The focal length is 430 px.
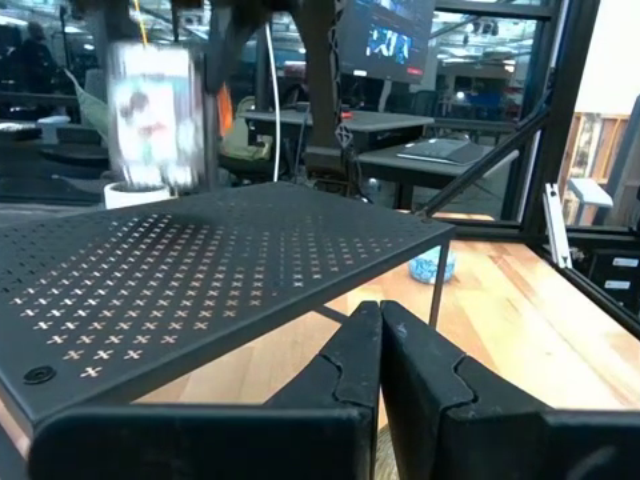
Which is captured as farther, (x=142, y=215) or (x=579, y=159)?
(x=579, y=159)

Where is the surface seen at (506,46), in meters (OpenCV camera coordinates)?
(1.381, -1.438, 3.146)

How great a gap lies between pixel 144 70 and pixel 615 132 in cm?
338.1

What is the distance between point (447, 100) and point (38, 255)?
3.402 meters

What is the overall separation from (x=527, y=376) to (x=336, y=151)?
0.429 meters

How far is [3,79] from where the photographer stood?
271.4 cm

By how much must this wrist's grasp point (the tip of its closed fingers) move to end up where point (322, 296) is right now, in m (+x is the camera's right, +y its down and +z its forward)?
(-0.013, 0.012, 0.135)

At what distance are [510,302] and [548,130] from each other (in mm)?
323

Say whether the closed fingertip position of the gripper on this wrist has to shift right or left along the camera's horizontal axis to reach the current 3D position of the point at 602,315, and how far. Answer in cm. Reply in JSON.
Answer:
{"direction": "right", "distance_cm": 33.8}

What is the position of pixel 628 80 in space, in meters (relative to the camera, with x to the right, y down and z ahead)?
(2.040, -1.053, 2.759)

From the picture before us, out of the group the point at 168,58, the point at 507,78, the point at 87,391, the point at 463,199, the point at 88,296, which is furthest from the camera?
the point at 507,78

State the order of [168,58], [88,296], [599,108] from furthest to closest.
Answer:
[599,108] → [168,58] → [88,296]

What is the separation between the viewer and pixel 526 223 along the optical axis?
757mm

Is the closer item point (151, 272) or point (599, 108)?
point (151, 272)

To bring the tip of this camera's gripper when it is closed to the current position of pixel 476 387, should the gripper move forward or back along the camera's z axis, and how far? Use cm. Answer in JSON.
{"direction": "back", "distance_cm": 4.7}

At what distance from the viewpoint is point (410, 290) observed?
559 millimetres

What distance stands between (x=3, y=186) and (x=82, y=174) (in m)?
1.210

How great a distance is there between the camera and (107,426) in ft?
0.117

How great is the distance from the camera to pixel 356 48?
3.749ft

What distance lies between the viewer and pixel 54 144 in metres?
1.821

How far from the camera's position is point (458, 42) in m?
3.156

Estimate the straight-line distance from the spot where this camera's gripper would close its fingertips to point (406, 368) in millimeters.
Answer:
34

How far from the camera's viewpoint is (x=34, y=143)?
178.4 cm

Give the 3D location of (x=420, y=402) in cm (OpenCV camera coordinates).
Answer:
(1.6, 2.6, 6.8)

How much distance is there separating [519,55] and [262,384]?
3526 mm

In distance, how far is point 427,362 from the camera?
7.1 centimetres

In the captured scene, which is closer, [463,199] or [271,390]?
[271,390]
